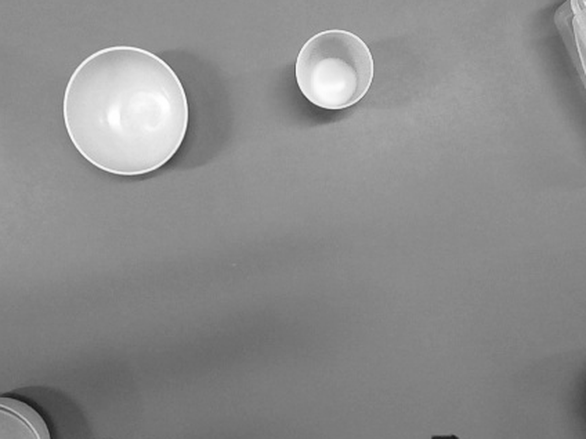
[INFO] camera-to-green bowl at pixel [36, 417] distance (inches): 25.9
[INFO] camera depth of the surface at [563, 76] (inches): 23.6
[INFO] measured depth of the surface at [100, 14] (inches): 24.9
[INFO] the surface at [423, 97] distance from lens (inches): 24.1
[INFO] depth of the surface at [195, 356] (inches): 26.1
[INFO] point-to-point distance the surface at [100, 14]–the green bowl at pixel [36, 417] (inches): 19.4
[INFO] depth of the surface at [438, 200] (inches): 24.5
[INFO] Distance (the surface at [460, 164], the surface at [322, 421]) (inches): 14.1
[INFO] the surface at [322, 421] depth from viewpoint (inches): 25.9
